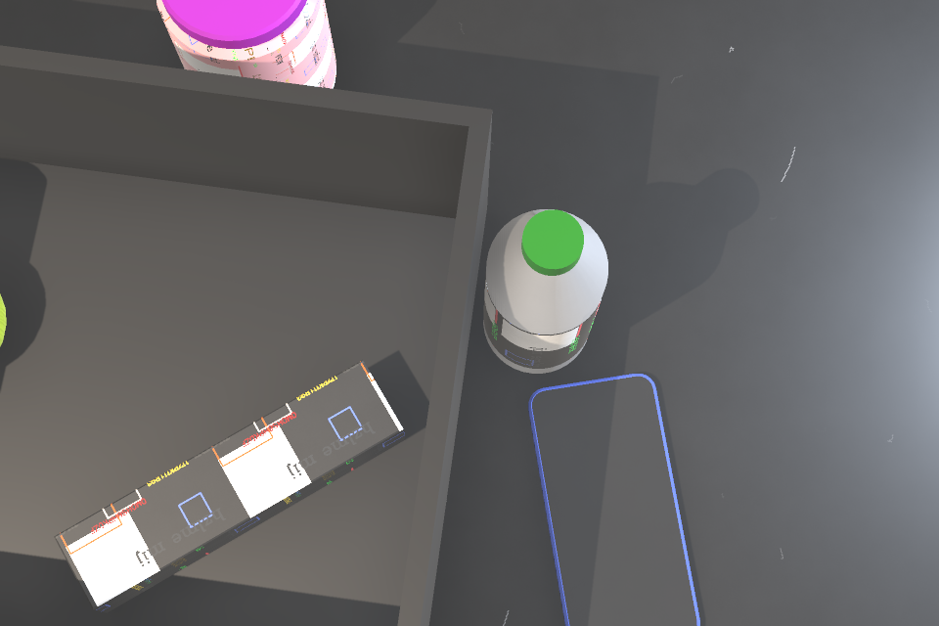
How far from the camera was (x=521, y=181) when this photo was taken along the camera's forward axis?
100.2 centimetres

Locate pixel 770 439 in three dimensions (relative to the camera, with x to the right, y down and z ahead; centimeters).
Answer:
(17.4, 7.3, 96.7)

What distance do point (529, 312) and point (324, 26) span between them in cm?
21.0

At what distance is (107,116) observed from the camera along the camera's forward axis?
89.4 cm

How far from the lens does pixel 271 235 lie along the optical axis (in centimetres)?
99.0

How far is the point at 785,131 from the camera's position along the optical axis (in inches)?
39.76

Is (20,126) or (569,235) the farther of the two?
(20,126)

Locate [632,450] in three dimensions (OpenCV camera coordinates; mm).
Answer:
(93, 79, 957)

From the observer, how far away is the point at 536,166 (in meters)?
1.004

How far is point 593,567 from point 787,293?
20.0 centimetres

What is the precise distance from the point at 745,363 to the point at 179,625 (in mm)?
359

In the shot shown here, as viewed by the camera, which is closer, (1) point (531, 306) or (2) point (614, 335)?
(1) point (531, 306)

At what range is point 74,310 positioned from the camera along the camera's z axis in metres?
0.980

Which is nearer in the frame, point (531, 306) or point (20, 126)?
point (531, 306)

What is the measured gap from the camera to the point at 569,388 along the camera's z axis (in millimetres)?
965

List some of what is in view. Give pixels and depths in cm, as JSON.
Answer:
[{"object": "bottle", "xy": [543, 290], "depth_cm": 83.2}]

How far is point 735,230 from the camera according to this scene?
996 mm

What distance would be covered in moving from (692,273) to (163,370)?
31.6 cm
